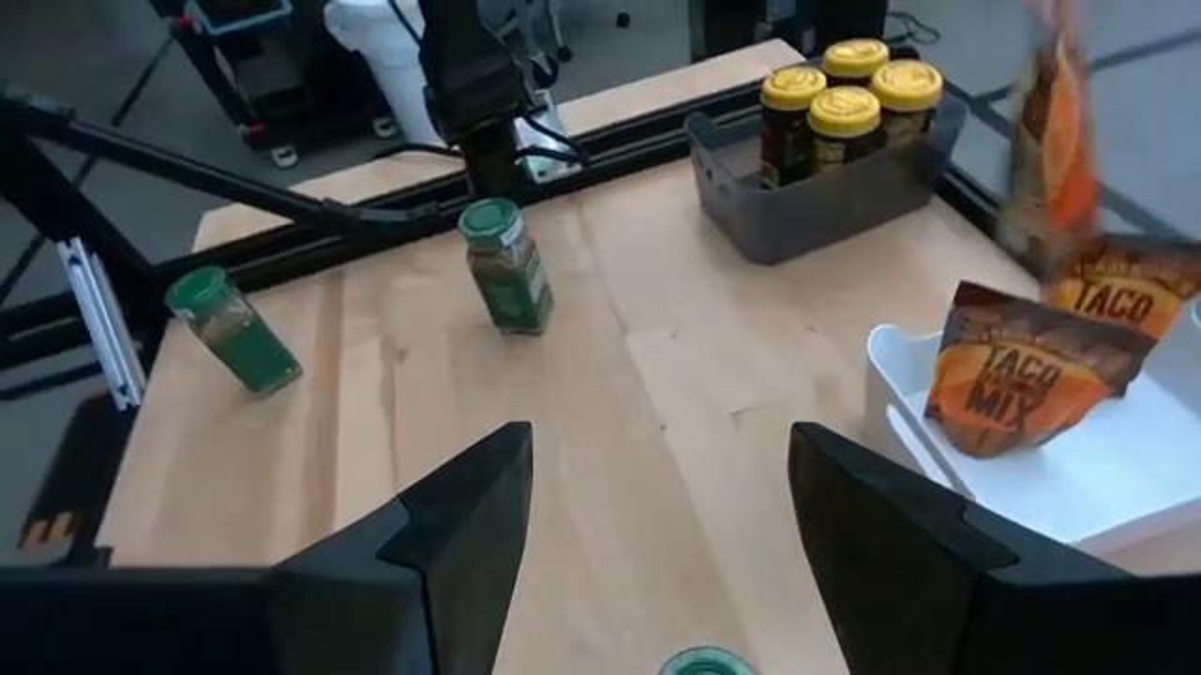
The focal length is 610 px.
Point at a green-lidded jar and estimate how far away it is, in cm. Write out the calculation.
Location: (207, 300)
Endpoints: (186, 276), (277, 388)
Apparent span = √((277 - 186)² + (388 - 276)²) = 144 px
True span ≈ 11.1 cm
Depth = focal length · true span / apparent span = 610 · 11.1 / 144 = 47.0 cm
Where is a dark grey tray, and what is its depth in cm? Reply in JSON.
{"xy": [785, 222], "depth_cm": 46.7}
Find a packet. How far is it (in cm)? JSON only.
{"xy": [1036, 362], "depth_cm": 30.5}
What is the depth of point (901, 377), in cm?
36.7
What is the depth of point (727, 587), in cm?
34.4
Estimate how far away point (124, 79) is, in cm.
332.1
